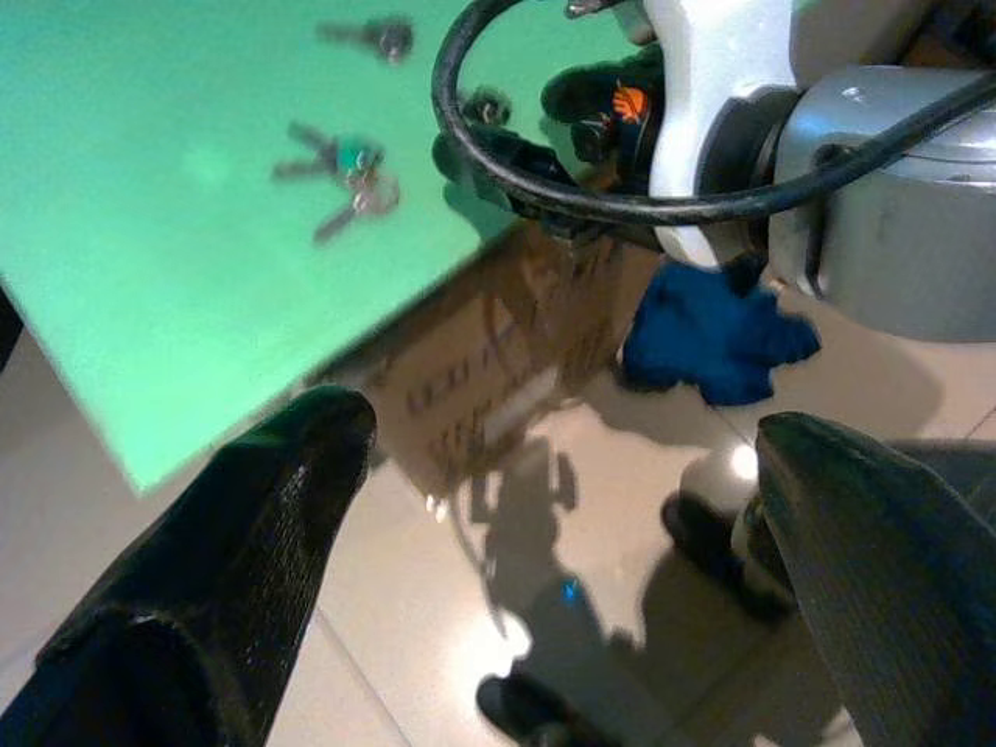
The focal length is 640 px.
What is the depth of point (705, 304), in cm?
83.9
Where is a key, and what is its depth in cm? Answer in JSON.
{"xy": [389, 35], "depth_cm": 33.7}
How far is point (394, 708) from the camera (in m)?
0.72
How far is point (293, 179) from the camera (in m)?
0.31
